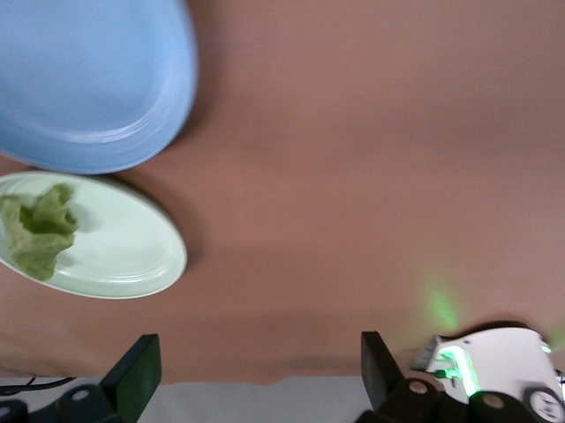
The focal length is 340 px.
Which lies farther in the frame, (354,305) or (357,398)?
(357,398)

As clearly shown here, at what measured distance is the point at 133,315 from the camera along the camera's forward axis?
1.632 feet

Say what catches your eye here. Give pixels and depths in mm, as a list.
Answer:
- blue plate [87, 79]: 241 mm

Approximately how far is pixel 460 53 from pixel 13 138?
34.0 cm

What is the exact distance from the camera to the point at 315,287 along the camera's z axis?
1.473 ft

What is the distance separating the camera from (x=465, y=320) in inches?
20.59

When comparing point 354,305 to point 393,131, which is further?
point 354,305

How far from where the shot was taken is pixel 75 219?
347mm

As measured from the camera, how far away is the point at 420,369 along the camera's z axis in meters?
0.64

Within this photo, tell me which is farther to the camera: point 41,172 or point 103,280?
point 103,280

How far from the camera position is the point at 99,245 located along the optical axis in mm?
375

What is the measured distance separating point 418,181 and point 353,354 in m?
0.41

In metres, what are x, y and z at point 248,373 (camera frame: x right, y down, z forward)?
(-0.072, 0.320, 0.677)

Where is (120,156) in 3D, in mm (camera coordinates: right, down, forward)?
(-131, -45, 272)

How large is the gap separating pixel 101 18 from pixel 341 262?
32.4cm

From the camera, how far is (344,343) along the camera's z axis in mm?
576

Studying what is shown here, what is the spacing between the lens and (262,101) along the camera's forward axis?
10.27 inches

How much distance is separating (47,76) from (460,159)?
33.5 centimetres
